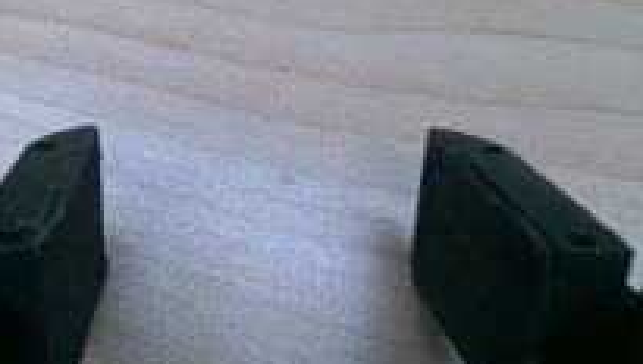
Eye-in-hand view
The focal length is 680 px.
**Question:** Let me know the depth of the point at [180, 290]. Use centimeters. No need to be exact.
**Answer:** The depth is 10 cm.

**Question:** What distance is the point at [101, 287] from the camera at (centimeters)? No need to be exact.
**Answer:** Looks like 10 cm.

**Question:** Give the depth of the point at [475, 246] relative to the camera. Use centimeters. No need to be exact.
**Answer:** The depth is 8 cm.

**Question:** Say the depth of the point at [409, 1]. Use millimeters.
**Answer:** Somewhere near 140 mm.

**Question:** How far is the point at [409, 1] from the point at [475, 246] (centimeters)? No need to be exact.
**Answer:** It's about 7 cm.

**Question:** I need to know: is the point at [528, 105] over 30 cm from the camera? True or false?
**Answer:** false

